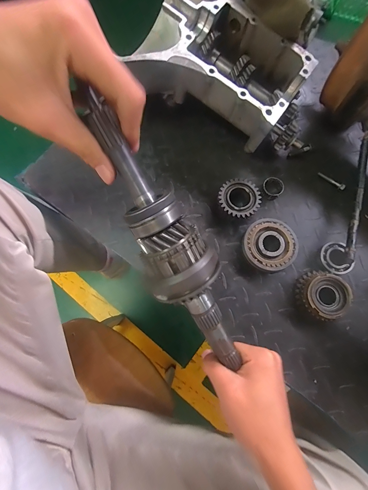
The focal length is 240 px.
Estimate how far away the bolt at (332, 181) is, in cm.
40.6
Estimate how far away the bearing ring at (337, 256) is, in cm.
37.1
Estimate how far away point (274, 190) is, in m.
0.389
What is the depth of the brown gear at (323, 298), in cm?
34.9
